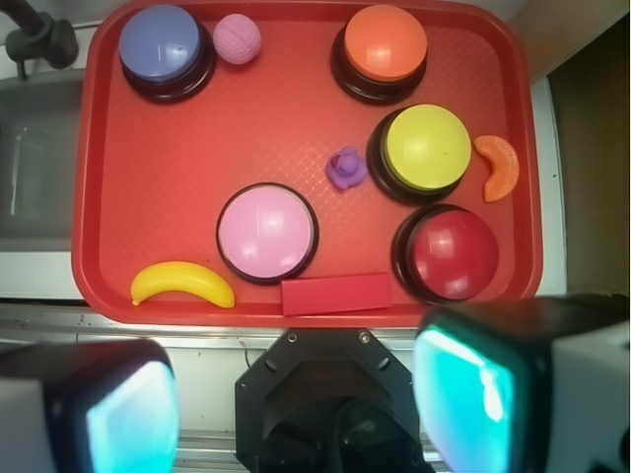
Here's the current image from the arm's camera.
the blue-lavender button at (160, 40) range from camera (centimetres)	25.9
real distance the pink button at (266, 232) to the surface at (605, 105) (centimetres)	30.4
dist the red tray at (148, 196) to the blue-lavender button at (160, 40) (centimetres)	13.1
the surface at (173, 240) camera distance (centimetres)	28.1
